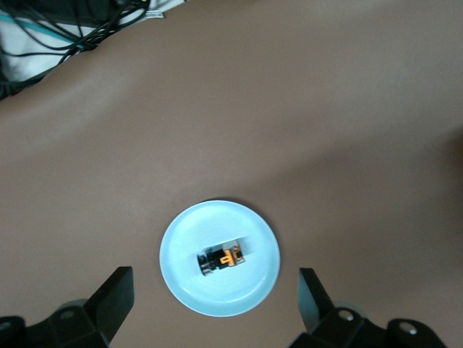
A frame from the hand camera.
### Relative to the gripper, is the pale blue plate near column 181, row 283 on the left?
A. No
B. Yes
B

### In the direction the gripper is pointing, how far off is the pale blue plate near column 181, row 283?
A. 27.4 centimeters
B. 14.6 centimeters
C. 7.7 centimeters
A

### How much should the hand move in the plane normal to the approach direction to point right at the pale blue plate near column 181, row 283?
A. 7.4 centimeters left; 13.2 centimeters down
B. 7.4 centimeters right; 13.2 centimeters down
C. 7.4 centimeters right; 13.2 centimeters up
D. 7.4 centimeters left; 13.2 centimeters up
A

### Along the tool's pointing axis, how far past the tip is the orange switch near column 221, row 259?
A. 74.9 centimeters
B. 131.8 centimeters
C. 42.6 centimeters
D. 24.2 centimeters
D

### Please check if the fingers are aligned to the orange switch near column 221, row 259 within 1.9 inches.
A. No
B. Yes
A

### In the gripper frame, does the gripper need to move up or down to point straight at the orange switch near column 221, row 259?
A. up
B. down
B

